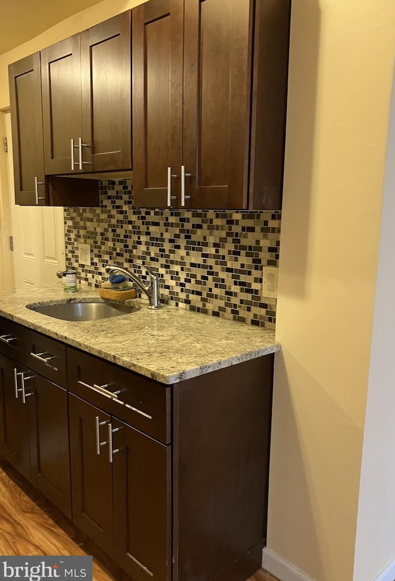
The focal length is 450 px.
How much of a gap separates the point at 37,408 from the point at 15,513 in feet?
1.75

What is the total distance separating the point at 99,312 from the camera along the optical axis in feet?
7.97

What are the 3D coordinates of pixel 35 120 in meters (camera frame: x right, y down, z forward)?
(-0.84, -0.88, 2.32)

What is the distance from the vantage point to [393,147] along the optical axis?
1293 mm

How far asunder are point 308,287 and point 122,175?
111cm

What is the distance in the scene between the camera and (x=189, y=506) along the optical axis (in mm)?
1413

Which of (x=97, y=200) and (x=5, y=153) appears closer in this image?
(x=97, y=200)

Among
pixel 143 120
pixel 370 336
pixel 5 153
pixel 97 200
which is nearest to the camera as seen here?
pixel 370 336

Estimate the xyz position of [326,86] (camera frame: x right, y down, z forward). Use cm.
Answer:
(40, -64, 140)

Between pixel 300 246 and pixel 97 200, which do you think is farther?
pixel 97 200

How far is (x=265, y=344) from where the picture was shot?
1.59m

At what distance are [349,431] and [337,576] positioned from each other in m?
0.52

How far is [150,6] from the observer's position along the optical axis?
1647 millimetres

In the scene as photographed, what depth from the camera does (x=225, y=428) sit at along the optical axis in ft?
4.91

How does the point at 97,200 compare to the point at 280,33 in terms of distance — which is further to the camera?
the point at 97,200

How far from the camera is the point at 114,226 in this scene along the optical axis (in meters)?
2.55

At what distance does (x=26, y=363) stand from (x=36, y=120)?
124 centimetres

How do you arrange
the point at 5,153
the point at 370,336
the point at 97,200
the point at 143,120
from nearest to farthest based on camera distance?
the point at 370,336, the point at 143,120, the point at 97,200, the point at 5,153

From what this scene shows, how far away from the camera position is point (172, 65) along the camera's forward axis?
1591mm

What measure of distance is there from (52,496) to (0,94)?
2.98 metres

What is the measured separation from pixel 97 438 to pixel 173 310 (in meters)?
0.74

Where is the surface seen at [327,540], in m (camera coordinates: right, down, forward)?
(0.44, 0.86, 1.54)

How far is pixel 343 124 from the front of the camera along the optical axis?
1364 millimetres
